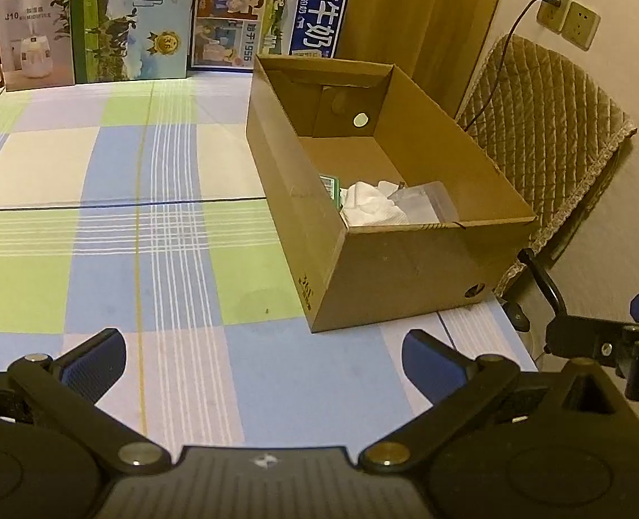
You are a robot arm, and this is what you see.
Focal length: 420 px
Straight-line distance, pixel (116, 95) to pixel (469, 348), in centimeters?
63.5 centimeters
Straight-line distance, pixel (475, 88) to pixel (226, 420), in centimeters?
96.6 centimeters
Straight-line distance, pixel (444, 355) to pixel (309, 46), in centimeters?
75.4 centimeters
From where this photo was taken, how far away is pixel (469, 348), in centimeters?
41.8 centimeters
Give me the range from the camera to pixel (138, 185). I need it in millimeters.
475 millimeters
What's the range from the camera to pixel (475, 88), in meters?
0.952 meters
